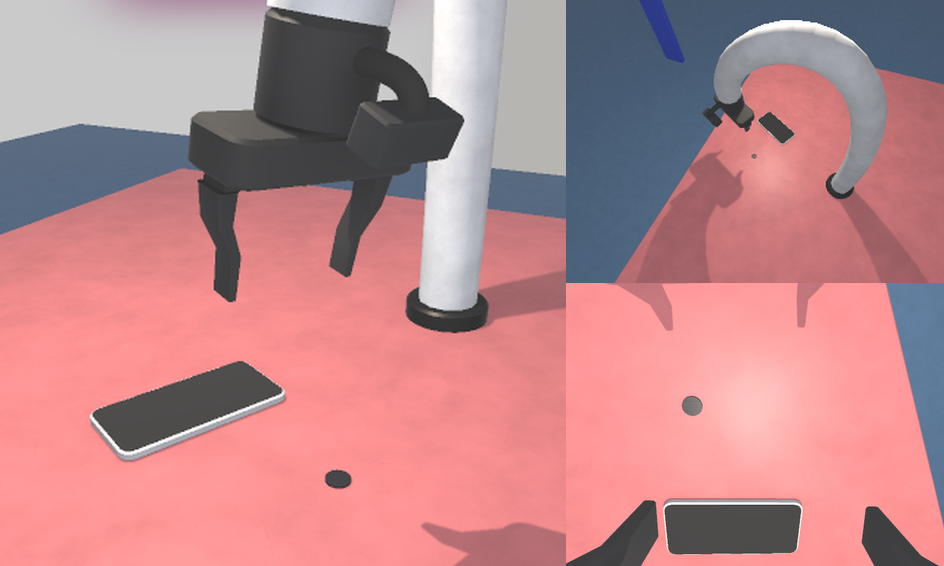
(1) I want the one farther from the camera, the coin @ (x=691, y=405) or the phone @ (x=732, y=526).
Solution: From the camera's viewpoint, the farther of the coin @ (x=691, y=405) and the phone @ (x=732, y=526) is the phone.
(2) From the camera's point of view, which is nearer: point (x=776, y=331) or point (x=827, y=477)?
Solution: Looking at point (x=776, y=331) and point (x=827, y=477), what sits nearer the lens is point (x=776, y=331).
(3) In this picture, how far from the camera is point (x=613, y=454)?
Solution: The range from the camera to point (x=613, y=454) is 0.293 m.
(4) Looking at this photo, what's the depth of point (x=696, y=434)?
Solution: The z-distance from the camera to point (x=696, y=434) is 0.289 m.
(5) How far is point (x=793, y=452) away from the coin @ (x=691, y=405)?
Solution: The real-world distance between point (x=793, y=452) and the coin @ (x=691, y=405) is approximately 0.118 m.
(6) Assess if point (x=793, y=452) is at a larger distance from the camera than point (x=707, y=557).
Solution: Nope.
(7) What is the direct line distance between the phone @ (x=732, y=526) and point (x=827, y=477)?
Solution: The 3D distance between the phone @ (x=732, y=526) and point (x=827, y=477) comes to 0.124 m.
